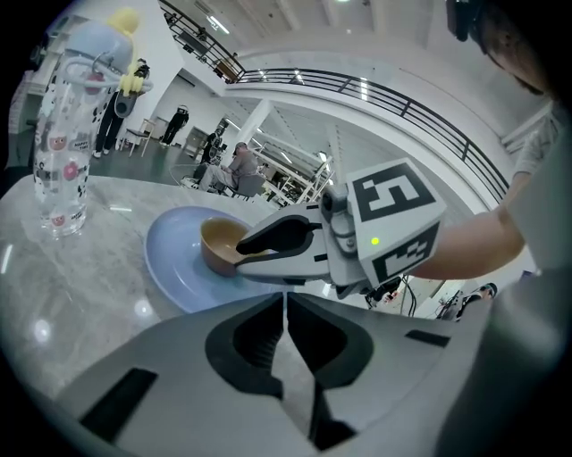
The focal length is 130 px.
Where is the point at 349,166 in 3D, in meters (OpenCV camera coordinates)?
(1.975, -1.861, 3.725)

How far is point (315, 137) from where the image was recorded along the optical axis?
3.555 meters

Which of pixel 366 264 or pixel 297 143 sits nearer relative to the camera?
pixel 366 264

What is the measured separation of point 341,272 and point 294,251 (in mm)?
48

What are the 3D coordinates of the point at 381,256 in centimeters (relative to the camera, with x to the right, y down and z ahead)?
(6.0, 1.9, 7.2)

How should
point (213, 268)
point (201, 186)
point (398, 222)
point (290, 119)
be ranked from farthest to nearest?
point (290, 119), point (201, 186), point (213, 268), point (398, 222)

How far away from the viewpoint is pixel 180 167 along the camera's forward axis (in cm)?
258.4

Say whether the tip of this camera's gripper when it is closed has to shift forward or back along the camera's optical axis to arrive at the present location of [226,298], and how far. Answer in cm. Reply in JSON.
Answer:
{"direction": "forward", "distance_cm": 5.4}

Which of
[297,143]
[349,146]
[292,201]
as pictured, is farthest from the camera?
[297,143]

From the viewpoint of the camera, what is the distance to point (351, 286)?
0.348ft

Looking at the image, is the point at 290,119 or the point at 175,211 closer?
the point at 175,211

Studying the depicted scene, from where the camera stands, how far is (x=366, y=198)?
0.306 feet

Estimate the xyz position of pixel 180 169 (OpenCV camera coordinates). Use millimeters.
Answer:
(-2357, -1302, 2459)

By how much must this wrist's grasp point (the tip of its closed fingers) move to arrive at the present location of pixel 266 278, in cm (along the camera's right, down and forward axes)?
(-2.6, -0.2, 2.0)

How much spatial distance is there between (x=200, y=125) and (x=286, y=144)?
446.1cm

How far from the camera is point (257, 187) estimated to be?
2.091 m

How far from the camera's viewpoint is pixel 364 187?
101 mm

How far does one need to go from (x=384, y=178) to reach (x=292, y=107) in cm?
319.5

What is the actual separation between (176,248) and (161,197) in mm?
168

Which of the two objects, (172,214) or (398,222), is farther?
(172,214)

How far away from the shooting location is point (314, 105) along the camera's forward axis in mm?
1918

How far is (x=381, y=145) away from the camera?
1.673 meters

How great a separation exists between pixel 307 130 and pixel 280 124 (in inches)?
36.77

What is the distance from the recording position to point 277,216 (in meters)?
0.166

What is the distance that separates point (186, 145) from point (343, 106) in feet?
18.402

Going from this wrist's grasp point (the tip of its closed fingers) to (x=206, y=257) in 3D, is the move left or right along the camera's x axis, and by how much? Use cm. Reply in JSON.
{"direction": "left", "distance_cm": 12.3}

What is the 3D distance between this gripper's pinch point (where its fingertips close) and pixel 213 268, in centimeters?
13.5
